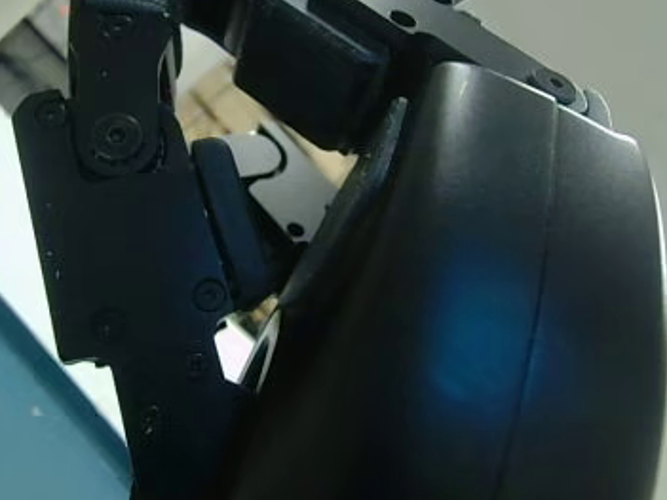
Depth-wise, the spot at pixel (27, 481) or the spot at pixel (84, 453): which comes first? the spot at pixel (27, 481)
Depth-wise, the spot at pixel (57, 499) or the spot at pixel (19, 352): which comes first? the spot at pixel (57, 499)
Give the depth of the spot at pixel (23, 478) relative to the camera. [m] ~0.217 m
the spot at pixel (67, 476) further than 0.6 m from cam no
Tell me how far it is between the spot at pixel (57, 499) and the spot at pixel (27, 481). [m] ~0.016 m
